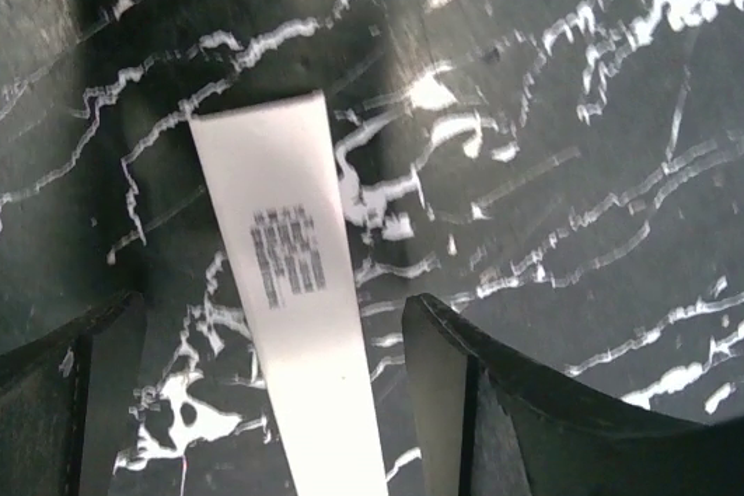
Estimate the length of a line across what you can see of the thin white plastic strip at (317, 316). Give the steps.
True size ≈ 2.8 cm
Endpoints: (252, 331), (357, 308)
Size in pixels = √((357 - 252)² + (331 - 308)²) = 107 px
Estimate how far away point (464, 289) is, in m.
0.161
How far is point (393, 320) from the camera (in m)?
0.164
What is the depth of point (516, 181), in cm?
14.5
